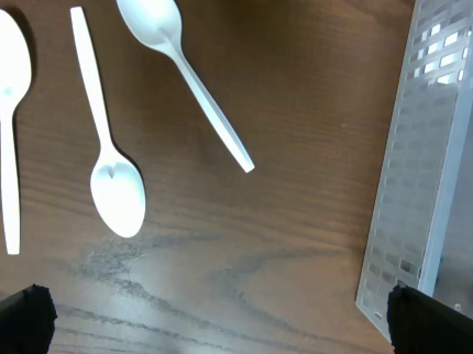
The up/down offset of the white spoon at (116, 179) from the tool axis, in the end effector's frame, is 4 centimeters down.
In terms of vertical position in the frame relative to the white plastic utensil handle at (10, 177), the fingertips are further down.
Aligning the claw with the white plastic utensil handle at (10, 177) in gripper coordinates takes 15 centimeters to the left and 4 centimeters down.
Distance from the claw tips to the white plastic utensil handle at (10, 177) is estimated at 22 centimeters.
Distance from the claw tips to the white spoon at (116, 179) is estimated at 18 centimeters.
